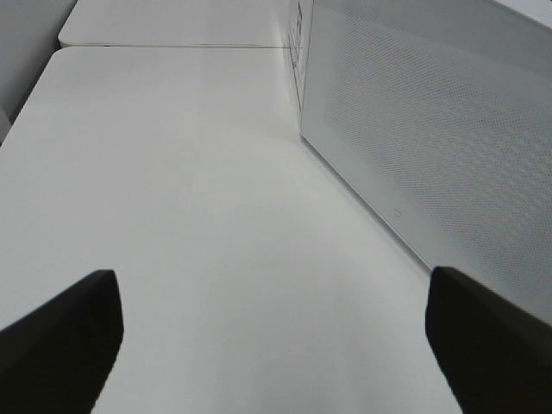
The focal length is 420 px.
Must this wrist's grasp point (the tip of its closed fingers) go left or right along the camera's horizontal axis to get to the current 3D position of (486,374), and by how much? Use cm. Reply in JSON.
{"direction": "right", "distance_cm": 4.6}

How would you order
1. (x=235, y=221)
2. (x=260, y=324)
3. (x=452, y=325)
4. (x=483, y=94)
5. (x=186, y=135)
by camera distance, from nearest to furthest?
(x=452, y=325) < (x=483, y=94) < (x=260, y=324) < (x=235, y=221) < (x=186, y=135)

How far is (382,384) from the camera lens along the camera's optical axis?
0.339 meters

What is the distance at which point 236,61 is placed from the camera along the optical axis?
66.3cm

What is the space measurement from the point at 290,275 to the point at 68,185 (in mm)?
272

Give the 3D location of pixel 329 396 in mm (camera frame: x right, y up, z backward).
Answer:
(42, -161, -332)

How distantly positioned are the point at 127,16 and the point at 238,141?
390 mm

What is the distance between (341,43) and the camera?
16.10 inches

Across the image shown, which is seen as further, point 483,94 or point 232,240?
point 232,240

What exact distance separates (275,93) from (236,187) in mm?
189

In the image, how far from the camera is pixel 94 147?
0.525 m

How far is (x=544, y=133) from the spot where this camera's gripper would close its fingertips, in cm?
22.7

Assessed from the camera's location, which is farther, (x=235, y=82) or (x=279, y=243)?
(x=235, y=82)

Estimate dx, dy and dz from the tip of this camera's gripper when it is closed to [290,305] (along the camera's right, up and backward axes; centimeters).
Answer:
(1.4, -7.4, -26.4)

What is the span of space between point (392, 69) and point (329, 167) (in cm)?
16.9

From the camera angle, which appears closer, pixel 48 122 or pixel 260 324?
pixel 260 324

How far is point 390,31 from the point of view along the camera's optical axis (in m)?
0.348

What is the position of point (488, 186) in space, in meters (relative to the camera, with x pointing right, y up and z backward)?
(0.156, 0.001, -0.313)

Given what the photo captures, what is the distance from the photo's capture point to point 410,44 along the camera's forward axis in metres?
0.333

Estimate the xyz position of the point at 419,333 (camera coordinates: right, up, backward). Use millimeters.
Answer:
(125, -125, -369)

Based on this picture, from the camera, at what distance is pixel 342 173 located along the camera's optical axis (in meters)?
0.487

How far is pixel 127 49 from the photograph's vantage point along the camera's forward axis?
0.684 meters

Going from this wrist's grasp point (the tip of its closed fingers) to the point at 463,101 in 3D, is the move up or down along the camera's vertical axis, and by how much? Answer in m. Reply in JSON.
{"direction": "up", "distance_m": 0.094}

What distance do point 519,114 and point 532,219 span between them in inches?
2.85

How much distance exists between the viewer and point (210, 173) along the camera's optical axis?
49.8 centimetres

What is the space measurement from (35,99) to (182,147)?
23.5cm

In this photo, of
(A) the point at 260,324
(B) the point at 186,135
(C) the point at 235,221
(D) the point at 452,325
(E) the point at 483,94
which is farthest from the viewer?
(B) the point at 186,135
